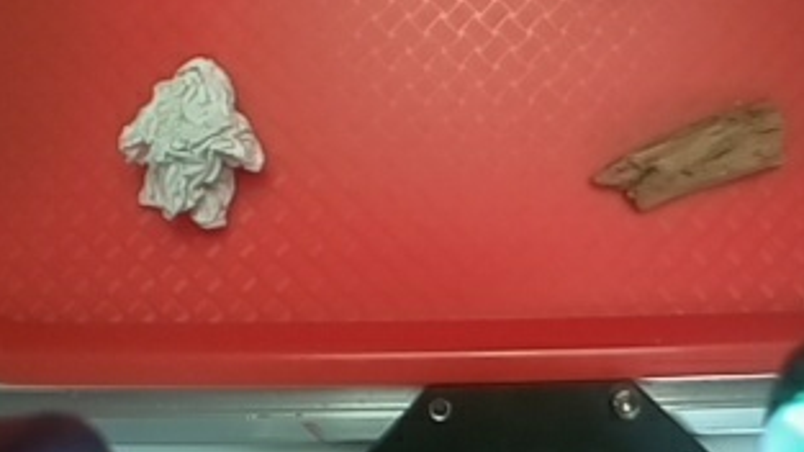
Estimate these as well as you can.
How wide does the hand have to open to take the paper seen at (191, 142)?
3.6cm
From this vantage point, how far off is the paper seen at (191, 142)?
25.5cm
